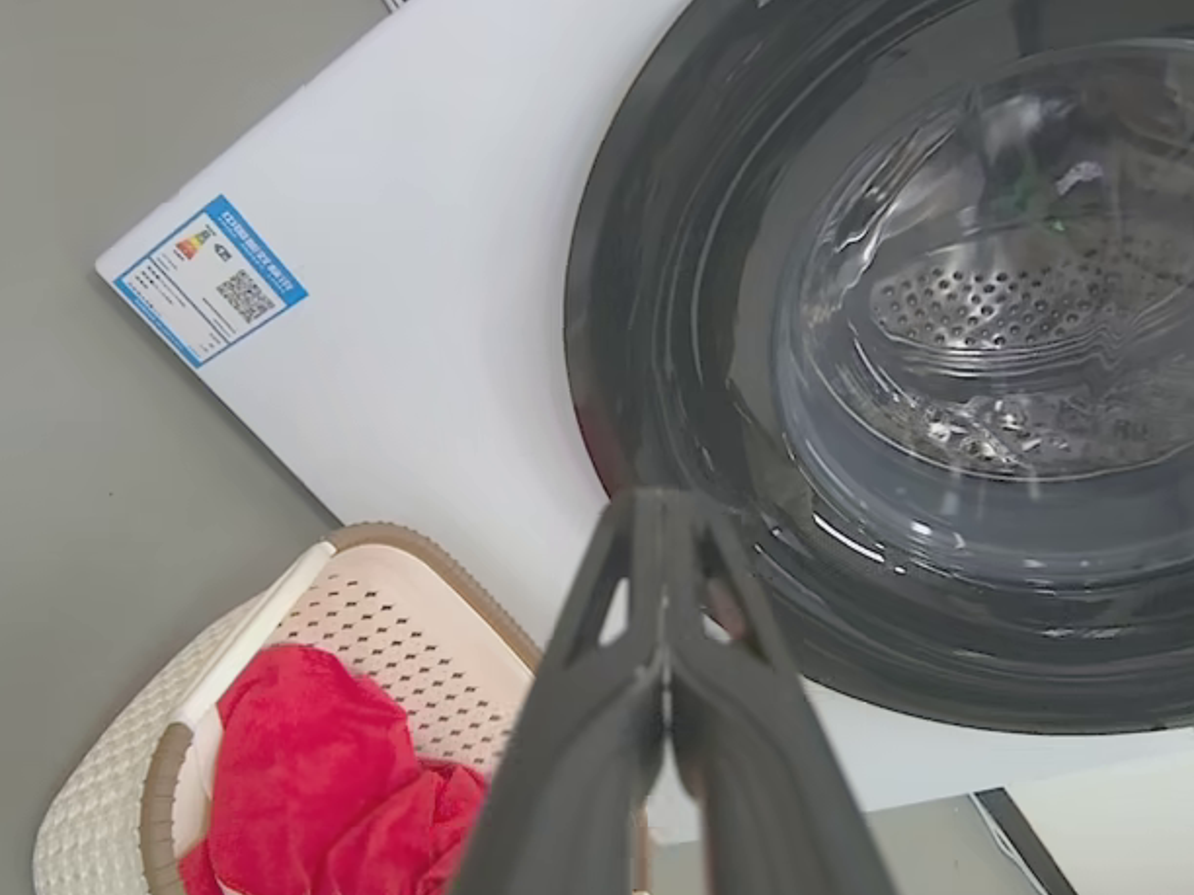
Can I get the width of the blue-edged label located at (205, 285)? 7 centimeters
